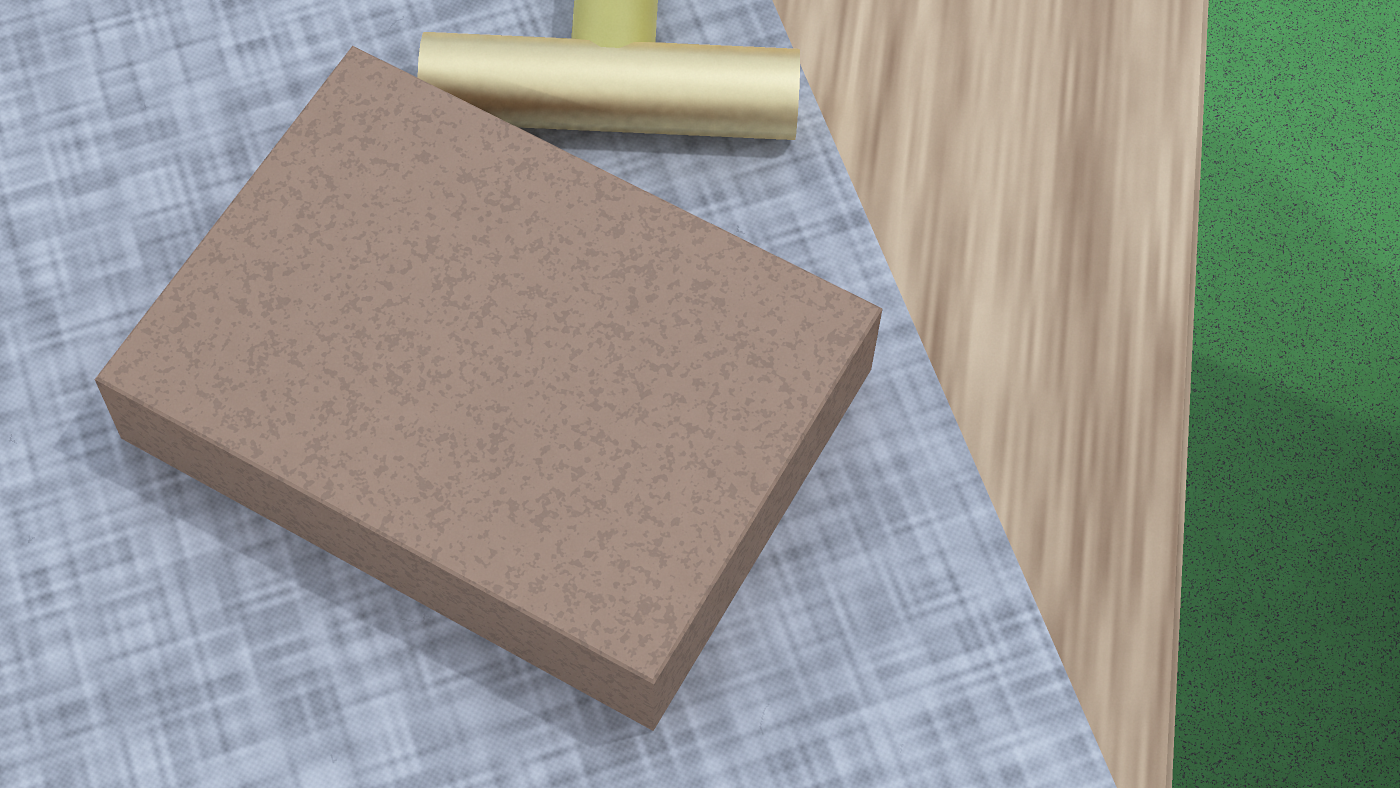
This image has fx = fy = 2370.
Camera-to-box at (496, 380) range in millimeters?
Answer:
Maybe 625 millimeters.
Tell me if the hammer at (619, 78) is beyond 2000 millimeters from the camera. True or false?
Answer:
False.
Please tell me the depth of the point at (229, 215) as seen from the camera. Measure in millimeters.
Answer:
Approximately 646 millimeters.
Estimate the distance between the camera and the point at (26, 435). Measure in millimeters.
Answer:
656 millimeters.
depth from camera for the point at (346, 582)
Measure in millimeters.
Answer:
It's 638 millimeters away.
